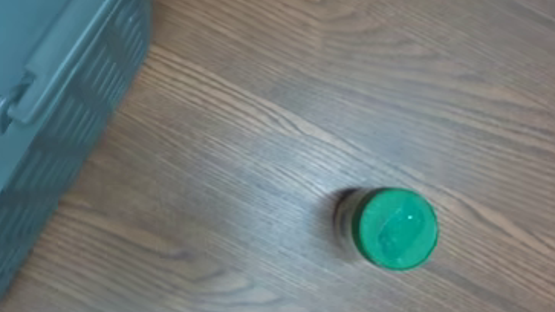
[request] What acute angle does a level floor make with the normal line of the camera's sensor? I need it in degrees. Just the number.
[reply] 81
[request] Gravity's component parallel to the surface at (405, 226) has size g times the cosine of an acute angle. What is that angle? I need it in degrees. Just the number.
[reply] 87
